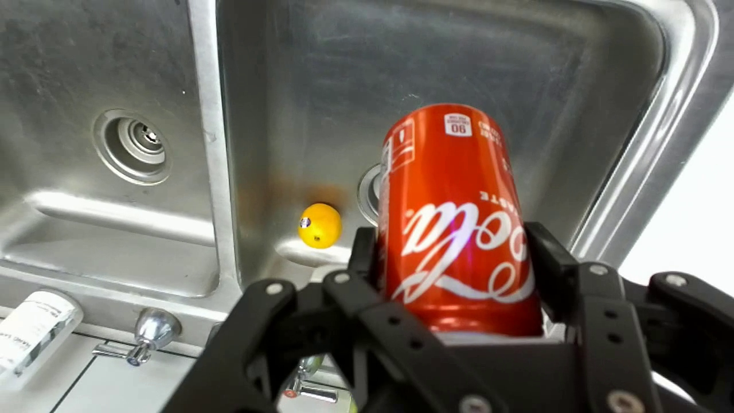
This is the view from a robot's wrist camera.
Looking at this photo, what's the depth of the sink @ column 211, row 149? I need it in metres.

0.415 metres.

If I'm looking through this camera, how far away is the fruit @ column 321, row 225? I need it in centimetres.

55.0 centimetres.

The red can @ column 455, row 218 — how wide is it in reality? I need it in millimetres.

51 millimetres.

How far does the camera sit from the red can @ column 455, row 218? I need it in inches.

5.4 inches.

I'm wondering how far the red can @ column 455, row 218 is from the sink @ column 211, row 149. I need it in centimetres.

33.9 centimetres.

